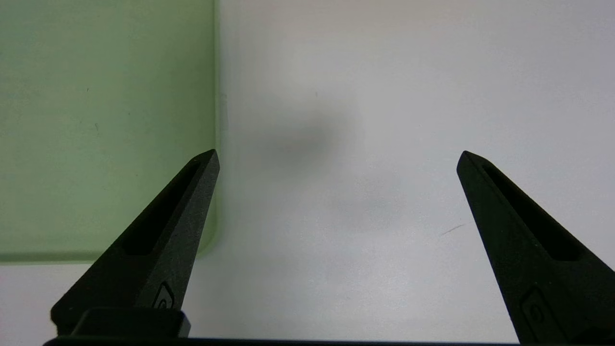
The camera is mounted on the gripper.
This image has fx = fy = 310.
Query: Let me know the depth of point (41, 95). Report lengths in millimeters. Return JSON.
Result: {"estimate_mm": 266}
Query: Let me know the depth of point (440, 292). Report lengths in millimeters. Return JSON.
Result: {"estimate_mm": 268}
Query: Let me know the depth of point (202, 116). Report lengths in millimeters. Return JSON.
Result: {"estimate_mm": 268}
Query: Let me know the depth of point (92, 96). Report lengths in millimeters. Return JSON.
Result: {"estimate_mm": 267}
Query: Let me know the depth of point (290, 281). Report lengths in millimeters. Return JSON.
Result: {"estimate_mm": 267}
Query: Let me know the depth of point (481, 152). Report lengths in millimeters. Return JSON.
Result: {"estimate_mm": 271}
